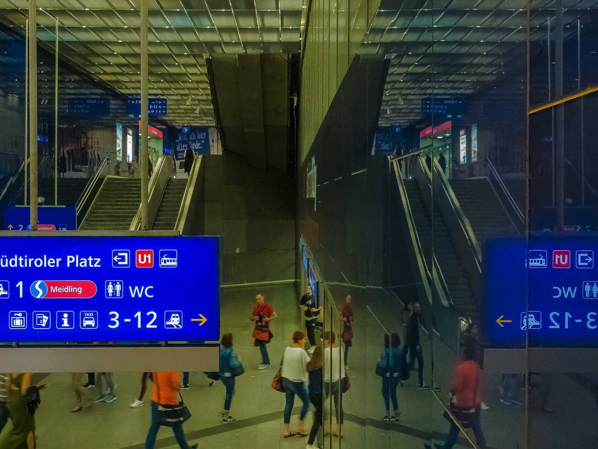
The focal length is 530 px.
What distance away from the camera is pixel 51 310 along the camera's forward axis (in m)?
4.14

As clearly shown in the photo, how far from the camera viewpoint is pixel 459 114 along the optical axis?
1837mm

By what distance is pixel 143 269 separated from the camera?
419 cm

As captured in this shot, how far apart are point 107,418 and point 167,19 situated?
11063 mm

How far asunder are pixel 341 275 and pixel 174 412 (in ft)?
13.0

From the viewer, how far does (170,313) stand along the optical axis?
4200 millimetres

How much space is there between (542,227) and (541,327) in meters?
0.27

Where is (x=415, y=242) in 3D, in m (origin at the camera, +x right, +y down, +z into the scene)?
(0.52, 0.08, 2.35)

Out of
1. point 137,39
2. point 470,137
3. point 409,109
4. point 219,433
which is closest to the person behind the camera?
point 470,137

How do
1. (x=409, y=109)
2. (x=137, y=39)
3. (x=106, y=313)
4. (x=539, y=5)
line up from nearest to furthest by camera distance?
(x=539, y=5) → (x=409, y=109) → (x=106, y=313) → (x=137, y=39)

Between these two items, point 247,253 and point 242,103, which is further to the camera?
point 247,253

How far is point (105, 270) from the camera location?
4158mm

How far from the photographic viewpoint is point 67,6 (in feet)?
46.5

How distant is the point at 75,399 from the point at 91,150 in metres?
14.3

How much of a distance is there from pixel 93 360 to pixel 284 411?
5.36m

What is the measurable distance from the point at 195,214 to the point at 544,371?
2183 cm

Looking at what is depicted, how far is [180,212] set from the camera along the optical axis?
1926cm

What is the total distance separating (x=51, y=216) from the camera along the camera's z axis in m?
12.3

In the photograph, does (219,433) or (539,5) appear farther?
(219,433)

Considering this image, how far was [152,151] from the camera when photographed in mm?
24713

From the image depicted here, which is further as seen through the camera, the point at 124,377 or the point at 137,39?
the point at 137,39

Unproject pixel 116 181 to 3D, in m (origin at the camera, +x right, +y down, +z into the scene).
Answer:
(-7.04, -1.64, 20.48)

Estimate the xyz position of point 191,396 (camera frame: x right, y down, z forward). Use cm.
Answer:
(-202, 325, 999)
